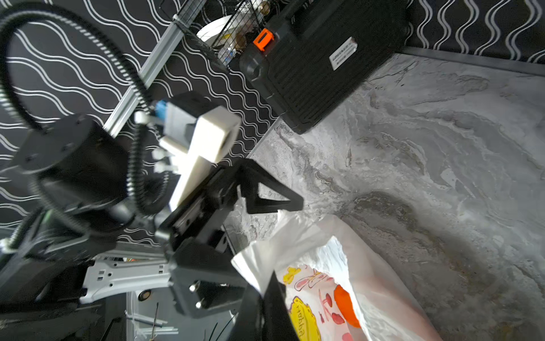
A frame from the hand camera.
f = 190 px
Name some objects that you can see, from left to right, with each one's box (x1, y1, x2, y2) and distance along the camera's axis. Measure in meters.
- black wire basket: [160, 0, 282, 70]; 0.384 m
- black plastic tool case: [240, 0, 406, 134]; 0.430 m

